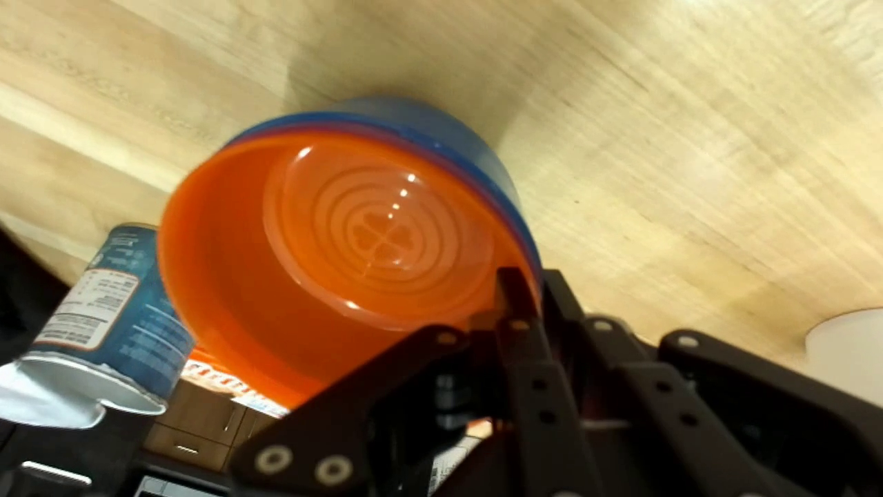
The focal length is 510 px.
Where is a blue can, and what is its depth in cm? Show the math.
Pixel: (112, 347)
Opposite edges: (72, 287), (183, 367)
Size in pixels = √((183 − 72)² + (367 − 287)²) = 137 px
Real size ≈ 7.1 cm
Depth = focal length × real size / size in pixels = 510 × 7.1 / 137 = 26.4 cm
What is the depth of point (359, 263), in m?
0.20
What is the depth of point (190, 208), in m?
0.15
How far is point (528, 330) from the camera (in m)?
0.12
